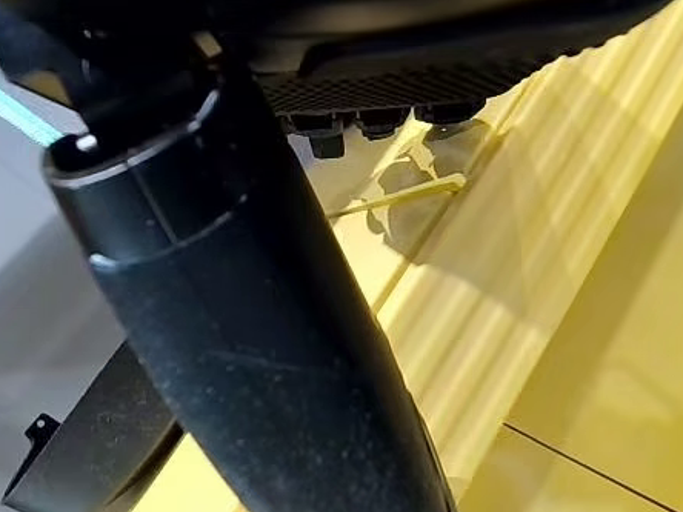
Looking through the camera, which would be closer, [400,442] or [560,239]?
[400,442]

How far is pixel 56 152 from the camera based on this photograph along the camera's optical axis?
0.057 metres

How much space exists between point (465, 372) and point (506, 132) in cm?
7.4

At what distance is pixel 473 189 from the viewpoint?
0.136m

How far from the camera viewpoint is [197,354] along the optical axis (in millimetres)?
61

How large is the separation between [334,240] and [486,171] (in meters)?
0.085

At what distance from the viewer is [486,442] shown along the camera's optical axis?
0.143 m

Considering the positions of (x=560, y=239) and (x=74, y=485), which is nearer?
(x=560, y=239)

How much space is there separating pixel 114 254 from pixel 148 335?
0.47 inches

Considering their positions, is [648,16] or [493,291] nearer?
[648,16]

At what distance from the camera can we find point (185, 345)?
61 mm

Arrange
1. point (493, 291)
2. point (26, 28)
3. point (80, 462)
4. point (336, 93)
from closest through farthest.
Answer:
point (26, 28) < point (336, 93) < point (493, 291) < point (80, 462)

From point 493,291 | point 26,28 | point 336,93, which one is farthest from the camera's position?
point 493,291

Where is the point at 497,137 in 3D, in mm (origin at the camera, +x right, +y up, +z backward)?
(47, 36, -140)

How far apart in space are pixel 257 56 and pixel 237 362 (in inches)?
1.59

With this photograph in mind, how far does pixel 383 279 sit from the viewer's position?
5.32 inches

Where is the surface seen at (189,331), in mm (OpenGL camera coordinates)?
(-20, -10, -60)

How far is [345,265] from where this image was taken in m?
0.070

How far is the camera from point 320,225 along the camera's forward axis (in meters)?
0.066

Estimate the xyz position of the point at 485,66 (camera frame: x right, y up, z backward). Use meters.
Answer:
(0.021, 0.028, -0.067)

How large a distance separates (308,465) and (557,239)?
0.111m

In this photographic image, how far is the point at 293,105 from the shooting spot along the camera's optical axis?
0.079 m
